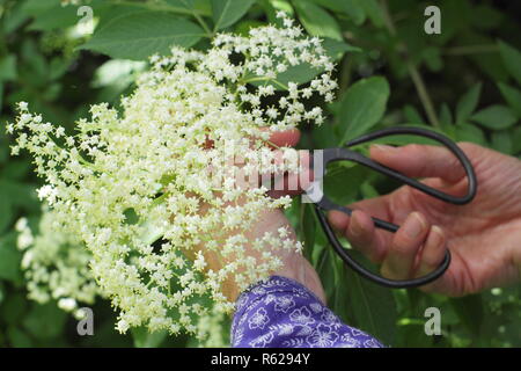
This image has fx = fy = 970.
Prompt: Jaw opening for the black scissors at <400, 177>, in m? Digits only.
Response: 0.106

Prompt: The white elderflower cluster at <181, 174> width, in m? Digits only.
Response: 0.186

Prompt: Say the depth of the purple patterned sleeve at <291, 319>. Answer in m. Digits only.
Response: 0.553

